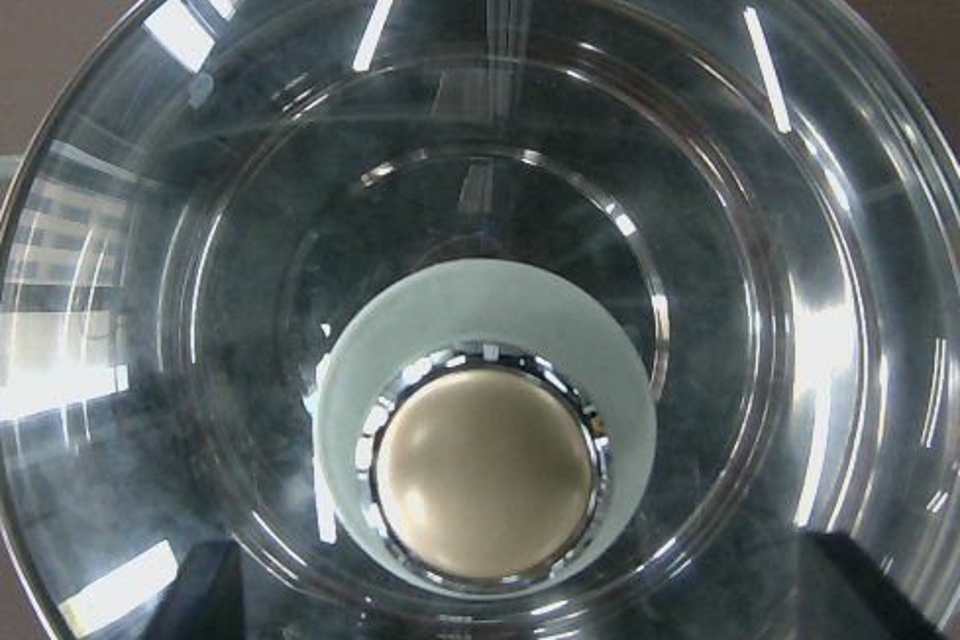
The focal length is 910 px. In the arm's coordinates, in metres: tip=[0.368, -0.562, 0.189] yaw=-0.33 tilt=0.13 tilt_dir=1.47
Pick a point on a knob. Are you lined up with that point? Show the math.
Knob: pixel (489, 480)
Where the gripper would land: (513, 556)
Gap right in the image ≈ -0.004 m
Gap up in the image ≈ 0.017 m
Image right, in the arm's axes = (cos(yaw), sin(yaw)) = (cos(-0.33), sin(-0.33)) = (0.946, -0.324)
Image up, in the arm's axes = (-sin(yaw), cos(yaw)) = (0.324, 0.946)
Move = gap right * image right + gap up * image up = -0.004 * (0.946, -0.324) + 0.017 * (0.324, 0.946) = (0.002, 0.017) m
Goal = tip + move = (0.368, -0.562) + (0.002, 0.017) = (0.370, -0.545) m
Length of the move = sqrt(0.002^2 + 0.017^2) = 0.017 m
Lined up (within 0.02 m)? 0.017 < 0.02, so yes
